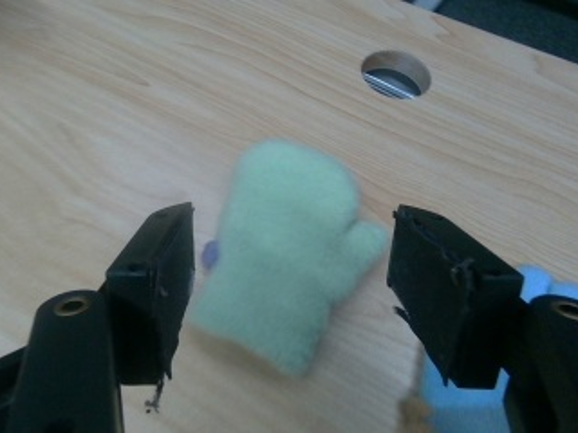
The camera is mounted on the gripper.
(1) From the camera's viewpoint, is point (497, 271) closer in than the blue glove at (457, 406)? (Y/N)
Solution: Y
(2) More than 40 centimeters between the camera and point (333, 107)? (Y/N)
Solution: N
